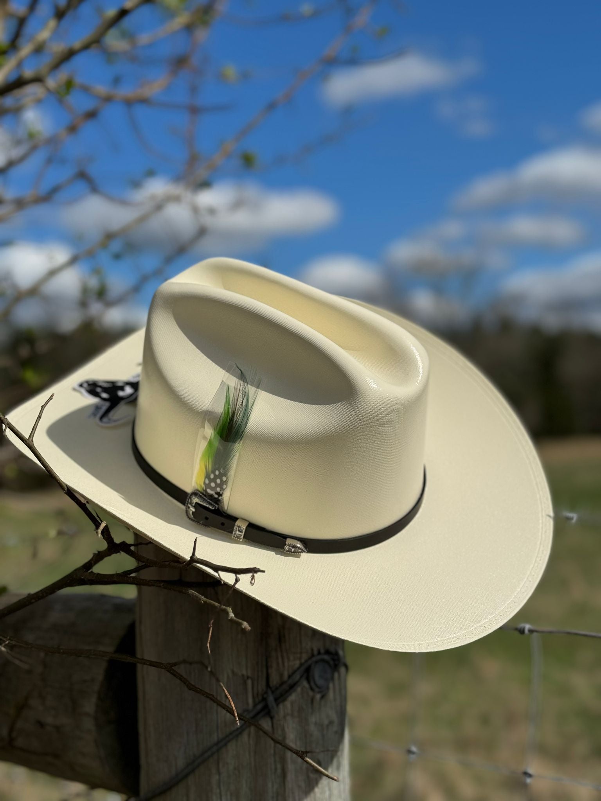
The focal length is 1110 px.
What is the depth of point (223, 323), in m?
0.759
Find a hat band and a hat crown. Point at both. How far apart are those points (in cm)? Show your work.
Hat band: at (259, 531), depth ≈ 74.2 cm
Hat crown: at (301, 405), depth ≈ 73.8 cm
Offset in the image plane ≈ 8.9 cm
Depth offset = 74.2 - 73.8 = 0.4 cm
Straight-line distance = sqrt(offset in the image plane^2 + depth offset^2) = sqrt(8.9^2 + 0.4^2) = 8.9 cm
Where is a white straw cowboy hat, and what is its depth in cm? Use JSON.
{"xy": [310, 459], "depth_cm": 72.9}
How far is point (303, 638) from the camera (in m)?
0.772
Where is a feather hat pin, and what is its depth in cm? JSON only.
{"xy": [226, 437], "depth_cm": 72.7}
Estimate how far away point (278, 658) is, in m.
0.764
